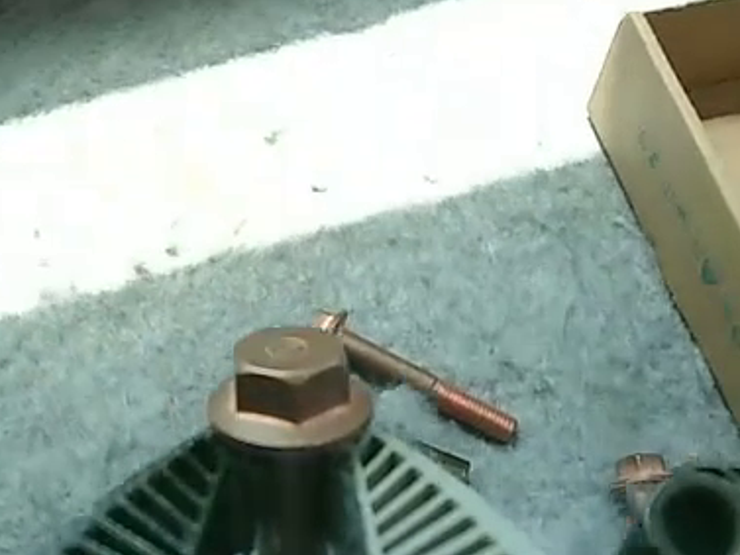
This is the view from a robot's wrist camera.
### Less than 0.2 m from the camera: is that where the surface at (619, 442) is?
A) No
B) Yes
A

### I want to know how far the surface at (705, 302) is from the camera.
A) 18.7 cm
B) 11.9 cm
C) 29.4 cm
C

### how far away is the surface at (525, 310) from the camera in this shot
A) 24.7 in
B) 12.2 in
B

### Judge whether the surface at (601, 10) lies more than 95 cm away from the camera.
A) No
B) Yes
A

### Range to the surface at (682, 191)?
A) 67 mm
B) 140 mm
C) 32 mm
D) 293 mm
D

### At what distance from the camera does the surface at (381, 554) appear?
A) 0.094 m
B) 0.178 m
A

